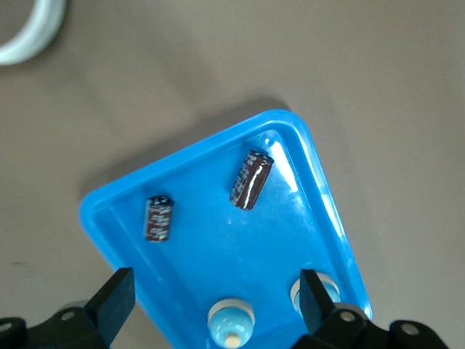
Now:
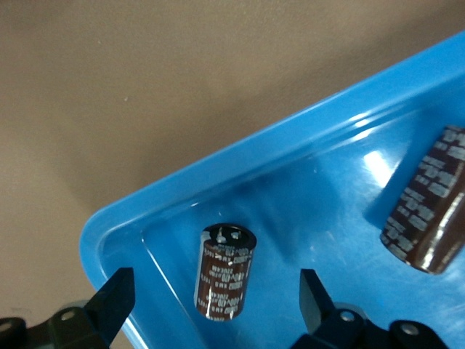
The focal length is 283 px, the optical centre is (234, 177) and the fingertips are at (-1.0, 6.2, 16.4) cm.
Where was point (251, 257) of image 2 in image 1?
[172, 209]
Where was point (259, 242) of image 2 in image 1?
[176, 204]
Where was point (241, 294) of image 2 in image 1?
[168, 228]
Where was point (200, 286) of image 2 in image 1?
[147, 226]
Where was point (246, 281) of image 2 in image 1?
[170, 222]
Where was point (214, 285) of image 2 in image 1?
[154, 224]
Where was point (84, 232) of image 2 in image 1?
[82, 204]
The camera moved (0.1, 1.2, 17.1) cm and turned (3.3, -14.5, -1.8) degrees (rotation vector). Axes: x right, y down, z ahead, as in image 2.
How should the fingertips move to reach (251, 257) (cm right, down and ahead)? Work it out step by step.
In image 1: (172, 209)
Lens distortion: small
Without the rotation = (172, 209) rotated by (-3.3, 14.5, 1.8) degrees = (243, 224)
Shift in y = 224 - 257 = -33 px
Pixels from centre = 224 - 177 = 47 px
Depth = (focal length * move down - pixels from centre * move ahead) / shift = (283 * 1.2 - 47 * 17.1) / (-33) = (339.6 - 803.7) / (-33) = -464.1 / (-33) = 14.1 cm
Right of the camera = (x - centre x) * depth / focal length = (251 - 234) * 14.1 / 283 = 0.8 cm
Down from the camera = (y - centre y) * depth / focal length = (257 - 177) * 14.1 / 283 = 4.0 cm
From the fingertips = (right, down, depth) - fingertips = (0.8, 4.0, 14.1) - (-1.0, 6.2, 16.4) = (1.8, -2.2, -2.3) cm
Between the fingers? no
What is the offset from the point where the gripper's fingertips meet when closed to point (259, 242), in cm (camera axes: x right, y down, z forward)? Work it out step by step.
In image 1: (176, 204)
Lens distortion: small
Without the rotation = (176, 204) rotated by (-3.3, 14.5, 1.8) degrees = (247, 219)
Shift in y = 219 - 242 = -23 px
Pixels from centre = 219 - 177 = 42 px
Depth = (focal length * move down - pixels from centre * move ahead) / shift = (283 * 1.2 - 42 * 17.1) / (-23) = (339.6 - 718.2) / (-23) = -378.6 / (-23) = 16.5 cm
Right of the camera = (x - centre x) * depth / focal length = (259 - 234) * 16.5 / 283 = 1.5 cm
Down from the camera = (y - centre y) * depth / focal length = (242 - 177) * 16.5 / 283 = 3.8 cm
From the fingertips = (right, down, depth) - fingertips = (1.5, 3.8, 16.5) - (-1.0, 6.2, 16.4) = (2.5, -2.4, 0.1) cm
Between the fingers? no
